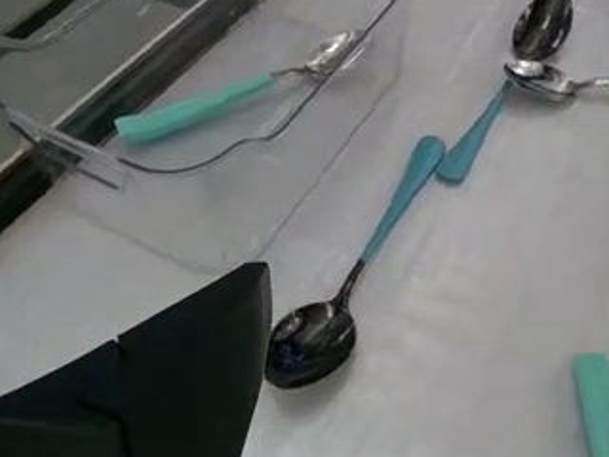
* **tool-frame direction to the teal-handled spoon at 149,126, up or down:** down
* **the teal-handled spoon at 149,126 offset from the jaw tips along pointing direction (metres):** 0.31
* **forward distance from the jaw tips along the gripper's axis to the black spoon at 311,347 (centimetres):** 16
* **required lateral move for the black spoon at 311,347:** left
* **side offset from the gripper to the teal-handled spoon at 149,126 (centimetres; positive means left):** 17
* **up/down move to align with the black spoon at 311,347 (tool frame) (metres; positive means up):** -0.13
